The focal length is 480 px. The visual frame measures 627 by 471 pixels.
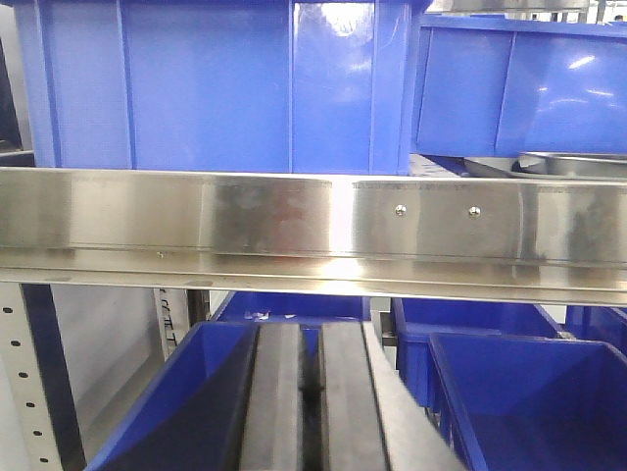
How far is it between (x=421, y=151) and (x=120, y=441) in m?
0.574

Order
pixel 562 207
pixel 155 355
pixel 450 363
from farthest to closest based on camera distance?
pixel 155 355, pixel 450 363, pixel 562 207

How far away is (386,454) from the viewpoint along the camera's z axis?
7.0cm

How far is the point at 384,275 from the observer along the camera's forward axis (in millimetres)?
396

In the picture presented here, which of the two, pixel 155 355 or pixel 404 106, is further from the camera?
pixel 155 355

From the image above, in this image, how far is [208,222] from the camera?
15.47 inches

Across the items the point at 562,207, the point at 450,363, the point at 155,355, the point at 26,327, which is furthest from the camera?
the point at 155,355

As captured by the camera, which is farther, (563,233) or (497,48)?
(497,48)

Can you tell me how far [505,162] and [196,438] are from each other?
1.795 ft

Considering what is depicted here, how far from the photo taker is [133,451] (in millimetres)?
68

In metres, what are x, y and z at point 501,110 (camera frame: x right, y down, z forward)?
(0.259, -0.133, 0.631)

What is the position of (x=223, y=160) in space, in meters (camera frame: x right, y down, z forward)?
(-0.069, -0.047, 0.429)

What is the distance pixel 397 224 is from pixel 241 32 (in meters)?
0.200

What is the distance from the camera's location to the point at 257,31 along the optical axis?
0.395m

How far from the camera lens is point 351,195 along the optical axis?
38.3 centimetres

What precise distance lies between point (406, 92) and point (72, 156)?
11.89 inches

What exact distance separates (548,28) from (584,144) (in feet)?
0.521

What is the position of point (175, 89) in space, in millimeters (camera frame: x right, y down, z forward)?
(-107, -105, 414)

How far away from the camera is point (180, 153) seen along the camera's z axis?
429 mm

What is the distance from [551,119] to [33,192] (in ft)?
1.970

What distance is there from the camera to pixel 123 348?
1055 millimetres

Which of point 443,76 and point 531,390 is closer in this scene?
point 443,76

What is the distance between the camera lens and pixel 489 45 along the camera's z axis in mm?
617
